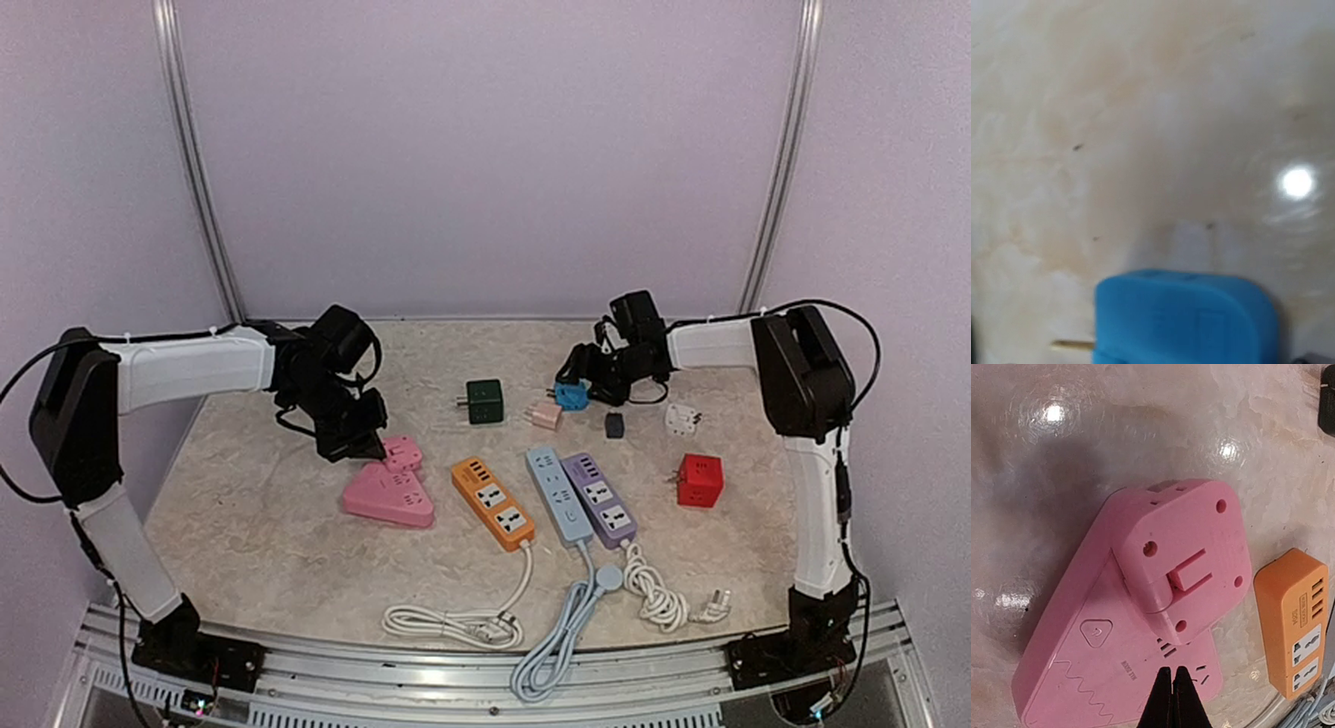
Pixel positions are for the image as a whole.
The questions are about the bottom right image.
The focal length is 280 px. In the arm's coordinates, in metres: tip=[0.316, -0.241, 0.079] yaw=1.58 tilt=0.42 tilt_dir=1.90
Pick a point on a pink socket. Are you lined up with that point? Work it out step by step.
Pink socket: at (1085, 666)
Spot straight below the gripper: (1142, 628)
Error right in the image ≈ -0.030 m
Error up in the image ≈ -0.012 m
Image right, in the arm's axes = (cos(yaw), sin(yaw)) = (cos(1.58), sin(1.58)) = (-0.009, 1.000)
Image up, in the arm's axes = (-sin(yaw), cos(yaw)) = (-1.000, -0.009)
Move = error right · image right + error up · image up = -0.030 · (-0.009, 1.000) + (-0.012) · (-1.000, -0.009) = (0.012, -0.030) m
Target = tip + move = (0.316, -0.241) + (0.012, -0.030) = (0.328, -0.271) m
Length of the move = √(0.012² + (-0.030)²) = 0.032 m
Lined up (within 0.02 m)? 0.032 ≥ 0.02, so no
